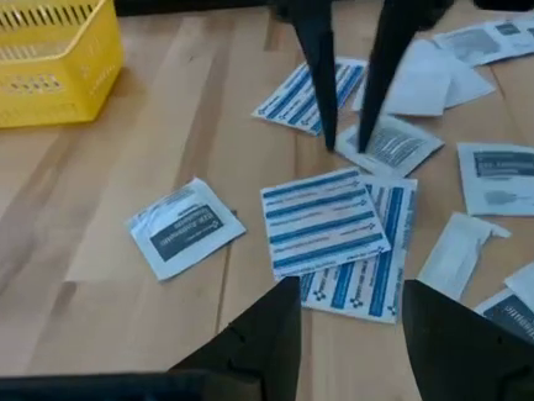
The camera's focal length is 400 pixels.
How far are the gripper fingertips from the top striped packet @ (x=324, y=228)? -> 0.106 m.
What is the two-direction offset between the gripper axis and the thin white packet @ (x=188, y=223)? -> Left: 0.084 m, then down: 0.020 m.
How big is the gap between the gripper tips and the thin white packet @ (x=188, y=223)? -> 0.142 m.
